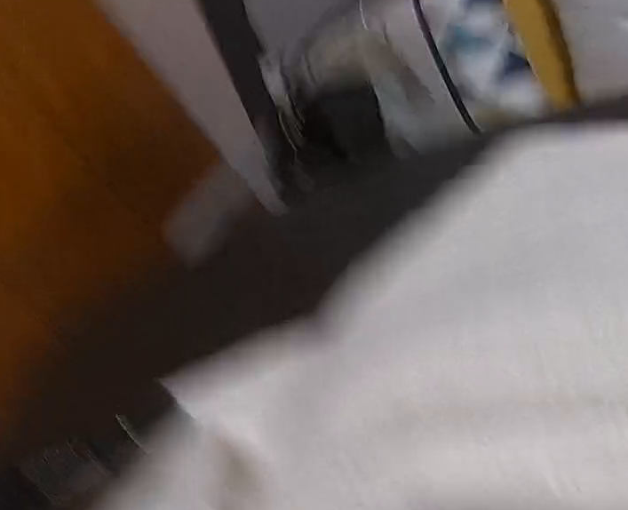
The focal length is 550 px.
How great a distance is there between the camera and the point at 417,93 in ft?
2.911

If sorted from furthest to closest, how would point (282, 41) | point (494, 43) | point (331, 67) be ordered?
point (282, 41)
point (331, 67)
point (494, 43)

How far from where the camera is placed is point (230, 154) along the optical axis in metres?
1.757

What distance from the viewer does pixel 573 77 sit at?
0.813 meters

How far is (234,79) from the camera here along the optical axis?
4.361ft

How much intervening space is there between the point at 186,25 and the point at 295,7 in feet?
1.723

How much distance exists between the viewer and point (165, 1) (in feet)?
4.804

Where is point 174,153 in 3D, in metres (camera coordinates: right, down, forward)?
(-0.435, -0.330, 1.658)

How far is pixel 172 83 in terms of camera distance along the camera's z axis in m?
1.657

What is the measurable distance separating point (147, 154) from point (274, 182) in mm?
636

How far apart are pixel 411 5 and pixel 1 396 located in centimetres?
113.2

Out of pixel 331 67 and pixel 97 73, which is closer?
pixel 331 67

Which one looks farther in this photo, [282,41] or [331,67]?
[282,41]

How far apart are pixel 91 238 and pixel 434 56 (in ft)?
3.181

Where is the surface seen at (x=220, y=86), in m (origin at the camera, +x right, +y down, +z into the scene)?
(-0.292, -0.511, 1.584)

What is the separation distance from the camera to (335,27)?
3.450 ft

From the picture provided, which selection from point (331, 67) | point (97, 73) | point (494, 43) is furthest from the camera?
point (97, 73)

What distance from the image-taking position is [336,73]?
988 millimetres

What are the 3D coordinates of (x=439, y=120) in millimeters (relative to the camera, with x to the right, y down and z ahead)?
(194, -230, 886)

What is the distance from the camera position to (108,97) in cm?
153.5

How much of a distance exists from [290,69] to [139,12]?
0.703 m

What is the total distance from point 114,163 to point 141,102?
239 millimetres

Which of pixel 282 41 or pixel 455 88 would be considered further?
pixel 282 41
